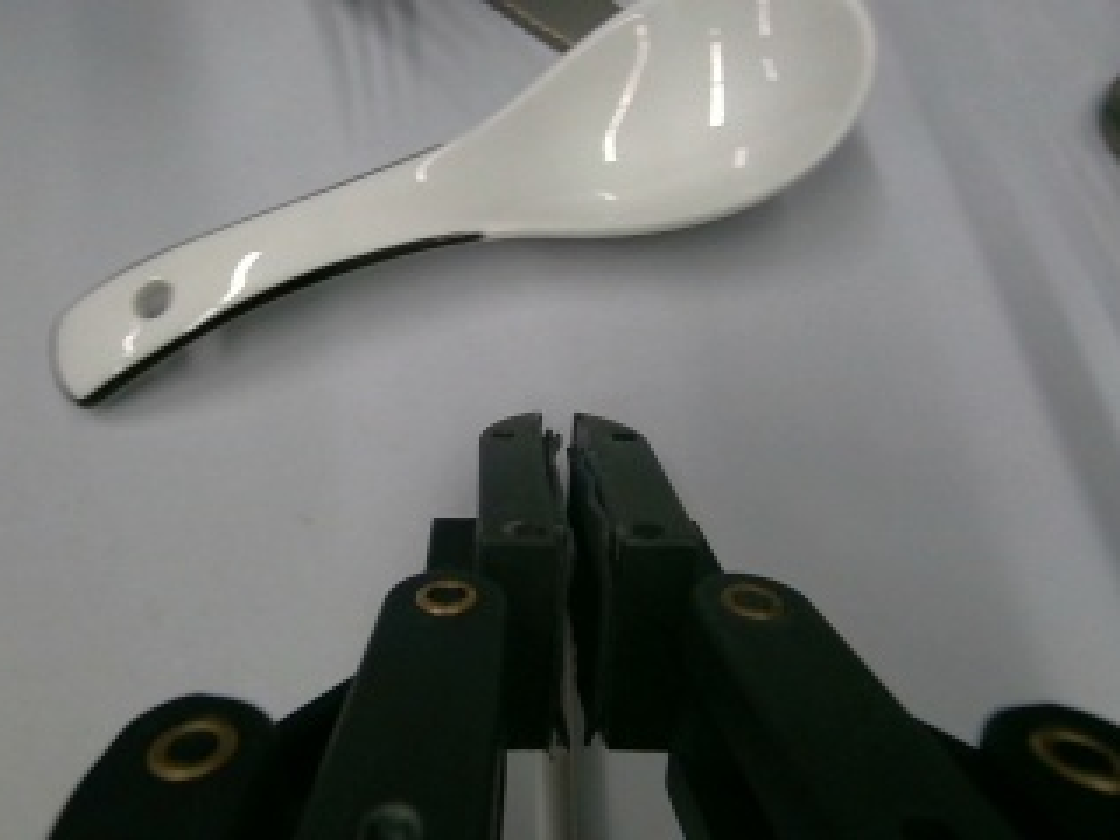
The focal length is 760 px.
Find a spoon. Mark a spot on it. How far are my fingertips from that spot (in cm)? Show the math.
Where the fingertips would meet: pixel (538, 464), depth ≈ 11.2 cm
Spoon: pixel (698, 103), depth ≈ 12.7 cm
Ahead = object depth - fingertip depth = 12.7 - 11.2 = 1.5 cm
Right of the fingertips ≈ 2.8 cm
Down from the fingertips ≈ -6.0 cm
Straight-line distance = sqrt(ahead^2 + right^2 + down^2) = sqrt(1.5^2 + 2.8^2 + (-6.0)^2) = 6.8 cm
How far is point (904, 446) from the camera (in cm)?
11.7
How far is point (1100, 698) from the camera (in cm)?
10.5
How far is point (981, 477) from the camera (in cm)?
11.5
